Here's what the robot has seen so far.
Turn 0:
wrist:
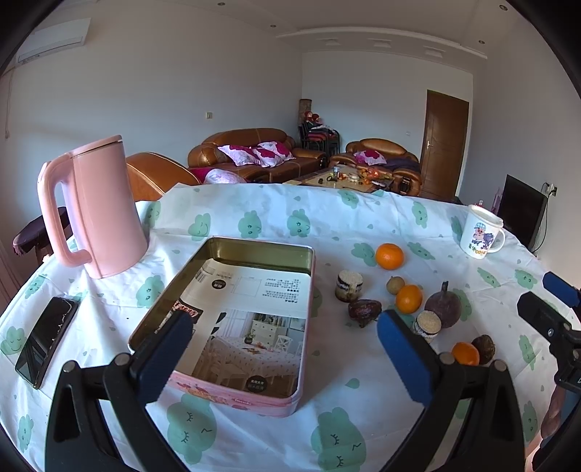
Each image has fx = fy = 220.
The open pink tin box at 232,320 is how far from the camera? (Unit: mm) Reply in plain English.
Around 234mm.
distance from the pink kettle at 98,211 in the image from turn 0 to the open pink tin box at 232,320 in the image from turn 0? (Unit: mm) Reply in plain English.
About 256mm apart.
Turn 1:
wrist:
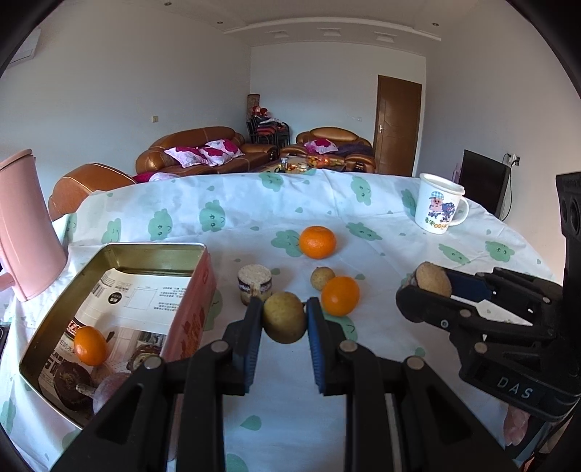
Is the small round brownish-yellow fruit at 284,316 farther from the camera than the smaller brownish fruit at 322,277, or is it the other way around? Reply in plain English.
Looks like the smaller brownish fruit.
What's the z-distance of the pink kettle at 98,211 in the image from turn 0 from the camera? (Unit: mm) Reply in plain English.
239mm from the camera.
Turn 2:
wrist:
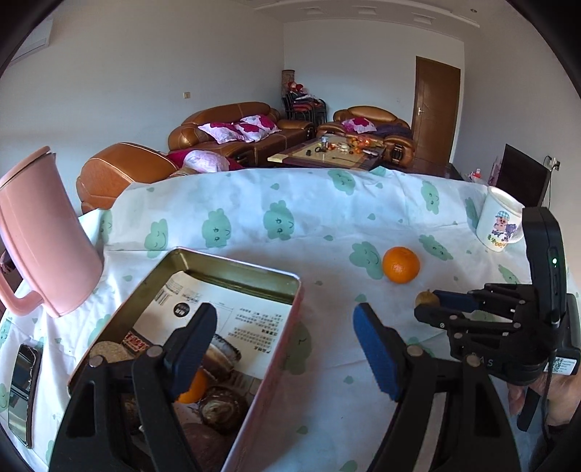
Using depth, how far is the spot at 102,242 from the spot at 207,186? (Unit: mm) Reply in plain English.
Roughly 207mm.
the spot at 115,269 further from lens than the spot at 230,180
no
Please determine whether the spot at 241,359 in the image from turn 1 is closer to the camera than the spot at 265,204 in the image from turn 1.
yes
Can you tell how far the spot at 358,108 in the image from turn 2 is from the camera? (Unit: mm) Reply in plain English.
Around 3129mm.
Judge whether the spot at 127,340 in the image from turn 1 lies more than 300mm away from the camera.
no
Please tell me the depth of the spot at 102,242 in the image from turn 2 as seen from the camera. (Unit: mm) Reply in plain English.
Looks like 279mm.
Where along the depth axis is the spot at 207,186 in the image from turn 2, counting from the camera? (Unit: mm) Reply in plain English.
I'd estimate 326mm.
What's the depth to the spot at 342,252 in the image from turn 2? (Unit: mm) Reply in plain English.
It's 284mm away.
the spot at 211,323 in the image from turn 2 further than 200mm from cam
no
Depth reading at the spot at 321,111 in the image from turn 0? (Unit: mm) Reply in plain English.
It's about 3851mm away.
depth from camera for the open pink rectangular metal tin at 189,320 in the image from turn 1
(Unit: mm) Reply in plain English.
Estimated at 150mm.
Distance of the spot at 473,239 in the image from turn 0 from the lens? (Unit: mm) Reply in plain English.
Its depth is about 347mm.
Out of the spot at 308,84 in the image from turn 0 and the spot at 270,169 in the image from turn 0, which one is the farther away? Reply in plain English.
The spot at 308,84 in the image from turn 0.
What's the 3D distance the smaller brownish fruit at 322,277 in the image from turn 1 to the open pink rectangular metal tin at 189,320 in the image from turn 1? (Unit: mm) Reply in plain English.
Straight line: 131mm.
